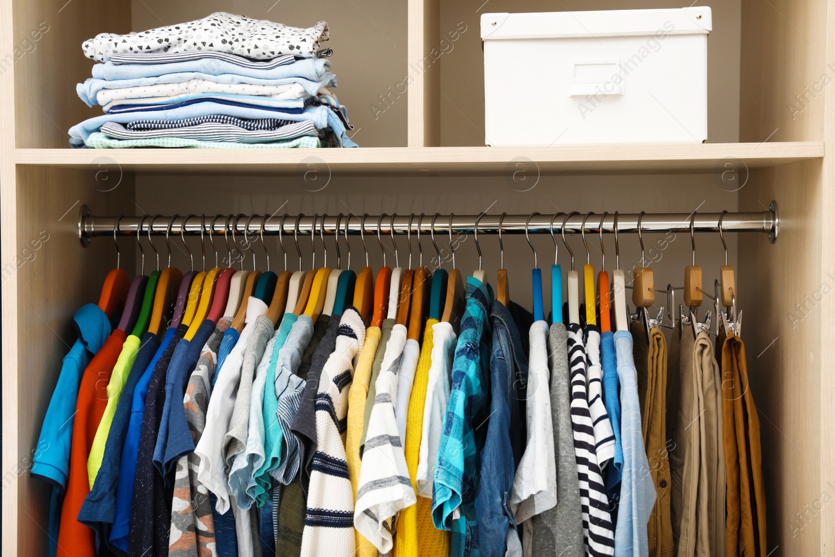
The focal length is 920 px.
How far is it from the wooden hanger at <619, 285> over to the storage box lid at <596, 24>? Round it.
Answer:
0.3m
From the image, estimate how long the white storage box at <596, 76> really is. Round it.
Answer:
Approximately 0.3m.
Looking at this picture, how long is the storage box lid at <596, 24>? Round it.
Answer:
My estimate is 0.3m.
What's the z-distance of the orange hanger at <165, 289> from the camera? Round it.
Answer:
About 1.3m from the camera.
